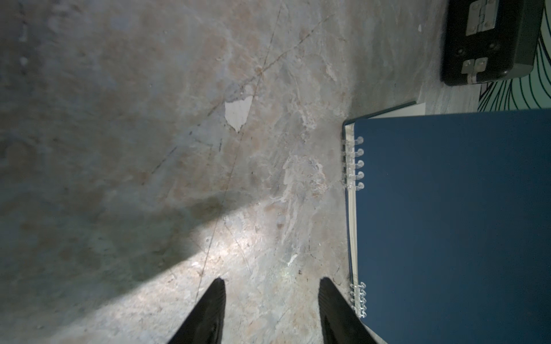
Operator: When the gripper slides sideways to push the spiral binding, which side of the gripper trails, right or left, from the camera's view?
Robot: left
Operator: If the spiral binding slid a bit leftward in the camera's view, would the room between it and the gripper become smaller or larger?
Robot: smaller
